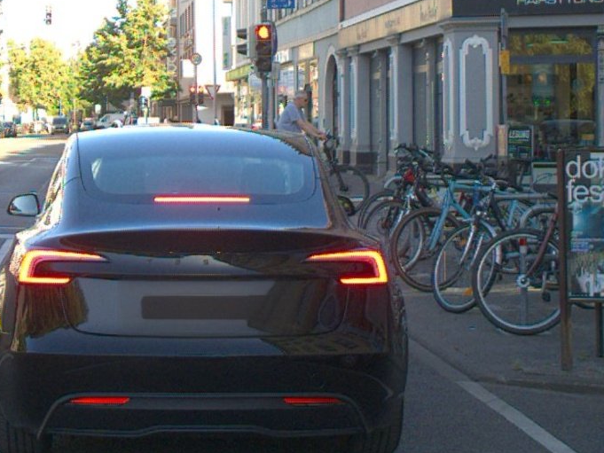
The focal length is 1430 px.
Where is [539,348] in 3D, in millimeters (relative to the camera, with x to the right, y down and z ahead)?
(1529, 747, 9617)

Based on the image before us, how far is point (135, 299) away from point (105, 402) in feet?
1.35

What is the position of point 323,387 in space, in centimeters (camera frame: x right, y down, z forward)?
(8, 61, 577)

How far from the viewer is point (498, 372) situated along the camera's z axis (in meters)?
8.74

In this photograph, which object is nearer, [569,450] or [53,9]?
[569,450]

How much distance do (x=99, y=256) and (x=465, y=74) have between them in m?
22.3

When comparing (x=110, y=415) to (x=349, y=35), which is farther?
(x=349, y=35)

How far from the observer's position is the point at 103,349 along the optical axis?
18.7 ft

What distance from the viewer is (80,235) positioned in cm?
574

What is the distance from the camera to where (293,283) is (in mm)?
5793

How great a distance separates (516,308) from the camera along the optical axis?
1153 centimetres

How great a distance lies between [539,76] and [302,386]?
26.8 m

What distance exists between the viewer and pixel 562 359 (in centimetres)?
911

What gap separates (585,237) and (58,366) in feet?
13.3

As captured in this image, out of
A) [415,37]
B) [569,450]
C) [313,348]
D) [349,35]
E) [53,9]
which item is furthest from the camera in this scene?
[53,9]

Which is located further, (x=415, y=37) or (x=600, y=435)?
(x=415, y=37)

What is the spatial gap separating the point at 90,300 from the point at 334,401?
1046mm

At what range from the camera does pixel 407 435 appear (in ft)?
21.1

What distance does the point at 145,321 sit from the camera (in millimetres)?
5663

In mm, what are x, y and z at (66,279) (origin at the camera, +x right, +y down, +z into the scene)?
(-966, 212, 5864)

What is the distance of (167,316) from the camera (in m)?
5.70

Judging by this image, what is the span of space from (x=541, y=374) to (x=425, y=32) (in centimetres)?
2229

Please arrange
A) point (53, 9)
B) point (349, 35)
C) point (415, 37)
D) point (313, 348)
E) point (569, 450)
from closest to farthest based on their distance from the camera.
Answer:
point (313, 348)
point (569, 450)
point (415, 37)
point (349, 35)
point (53, 9)
